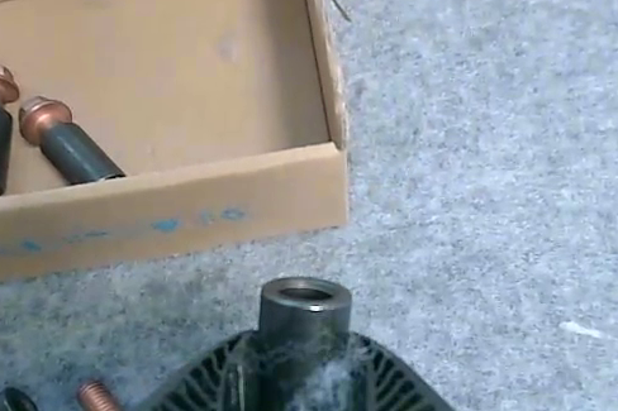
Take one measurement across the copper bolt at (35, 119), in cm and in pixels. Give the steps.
Physical span ≈ 1.9 cm
Endpoints: (20, 131), (61, 102)
Span in the image = √((61 - 20)² + (131 - 102)²) = 50 px
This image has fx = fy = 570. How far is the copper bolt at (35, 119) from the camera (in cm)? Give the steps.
Depth = focal length · physical span / span in the image = 570 · 1.9 / 50 = 21.7 cm
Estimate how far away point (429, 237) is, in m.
0.21
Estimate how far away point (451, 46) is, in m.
0.24
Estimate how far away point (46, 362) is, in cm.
20.2
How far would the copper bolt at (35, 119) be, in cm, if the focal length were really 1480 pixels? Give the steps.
Depth = focal length · physical span / span in the image = 1480 · 1.9 / 50 = 56.2 cm
